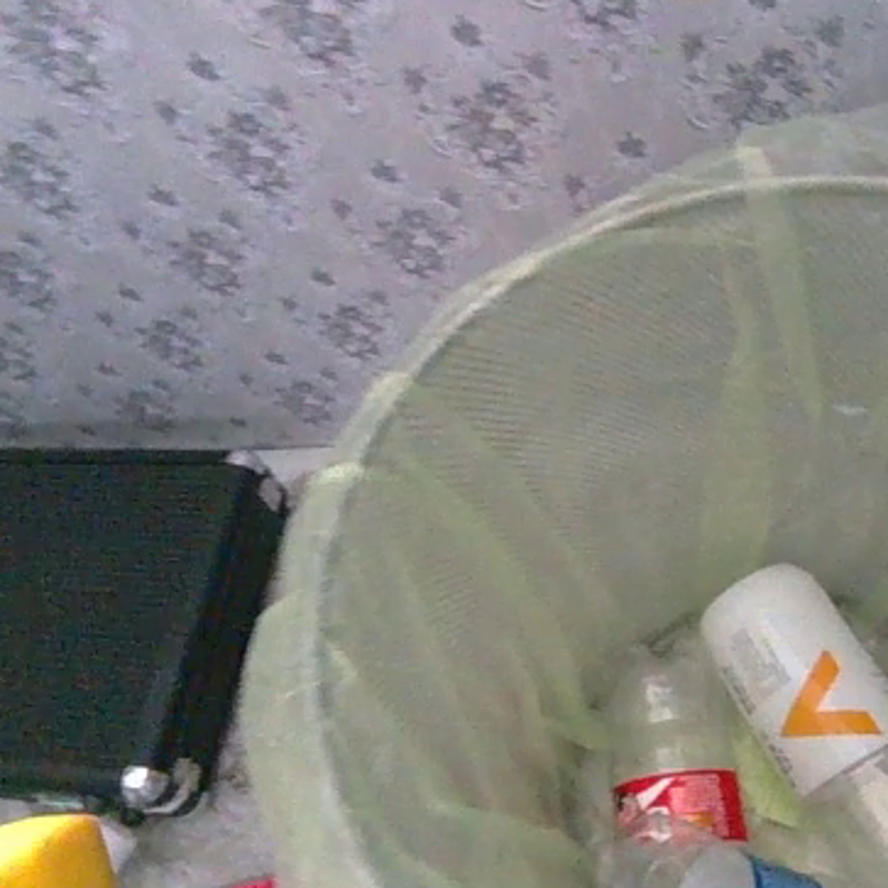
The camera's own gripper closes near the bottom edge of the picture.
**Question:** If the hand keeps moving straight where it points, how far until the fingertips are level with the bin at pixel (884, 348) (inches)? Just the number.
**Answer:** 9.9

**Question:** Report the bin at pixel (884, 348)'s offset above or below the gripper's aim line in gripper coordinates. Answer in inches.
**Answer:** 0.9 down

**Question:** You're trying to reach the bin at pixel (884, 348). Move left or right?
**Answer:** right

